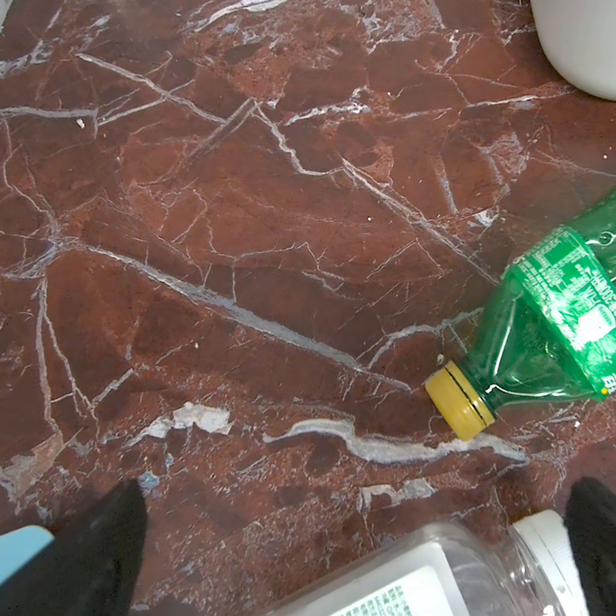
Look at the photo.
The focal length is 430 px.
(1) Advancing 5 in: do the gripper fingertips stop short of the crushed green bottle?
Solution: no
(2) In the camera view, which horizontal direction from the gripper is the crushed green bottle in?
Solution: right
